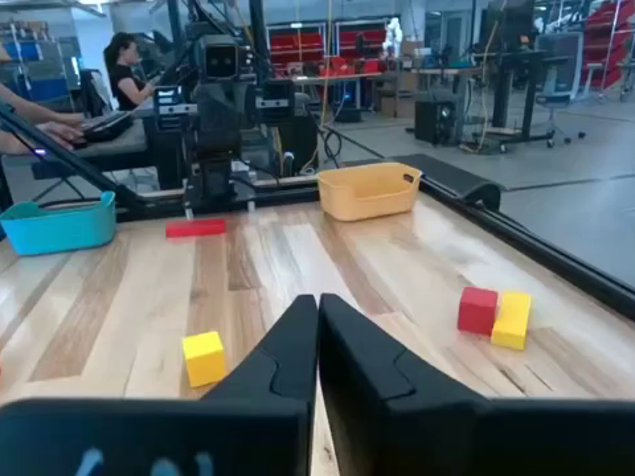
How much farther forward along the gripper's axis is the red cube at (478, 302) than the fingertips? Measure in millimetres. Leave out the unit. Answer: 239
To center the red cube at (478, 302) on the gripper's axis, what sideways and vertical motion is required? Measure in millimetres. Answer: right by 167, down by 127
